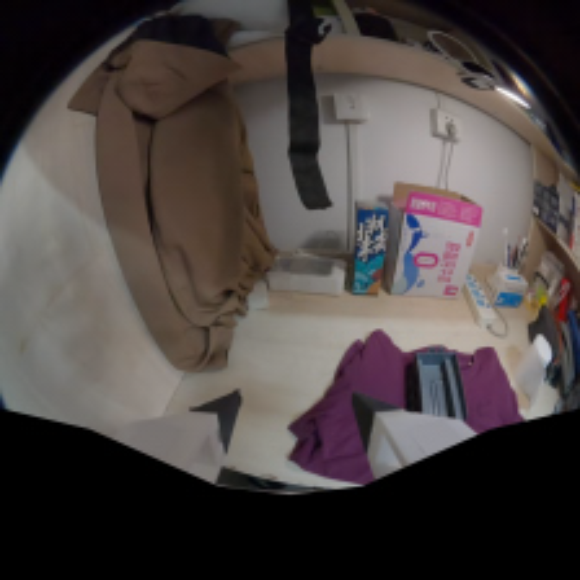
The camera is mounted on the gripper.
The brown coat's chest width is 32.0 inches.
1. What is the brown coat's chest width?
32.0 inches
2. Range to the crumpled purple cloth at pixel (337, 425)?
29.0 centimetres.
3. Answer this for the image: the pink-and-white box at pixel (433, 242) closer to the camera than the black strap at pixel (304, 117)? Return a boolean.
False
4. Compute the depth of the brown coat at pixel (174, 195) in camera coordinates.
26.9 centimetres.
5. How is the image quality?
The image is slightly soft and low in resolution, with strong fisheye distortion and black edges.
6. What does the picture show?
A fisheye view of a pale desk with a purple garment on it, a brown coat hanging at the left, boxes against the wall and cluttered shelving at the right.
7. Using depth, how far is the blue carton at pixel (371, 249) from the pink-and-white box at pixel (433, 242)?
15.8 centimetres.
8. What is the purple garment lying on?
It is lying on the pale desk.
